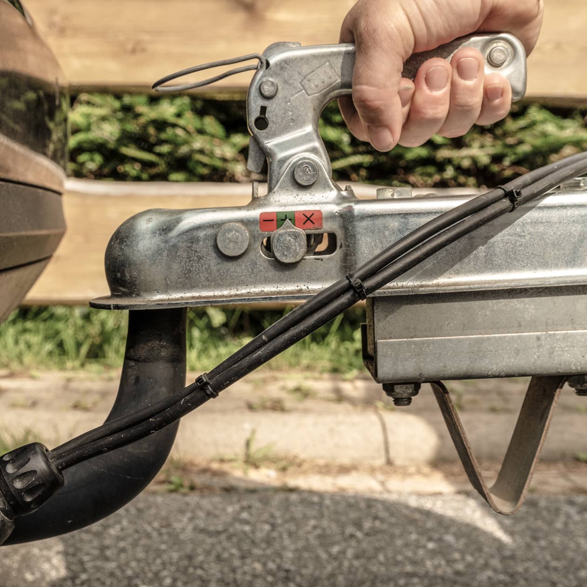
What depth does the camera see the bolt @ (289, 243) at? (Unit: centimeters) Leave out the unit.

53.7

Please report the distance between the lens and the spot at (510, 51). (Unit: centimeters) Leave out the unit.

57.7

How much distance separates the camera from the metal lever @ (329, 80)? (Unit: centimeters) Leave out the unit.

57.1

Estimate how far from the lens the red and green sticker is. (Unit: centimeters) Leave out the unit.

54.4

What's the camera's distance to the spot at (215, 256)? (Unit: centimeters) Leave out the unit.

54.4

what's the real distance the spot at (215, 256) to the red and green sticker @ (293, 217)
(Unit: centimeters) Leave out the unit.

4.5

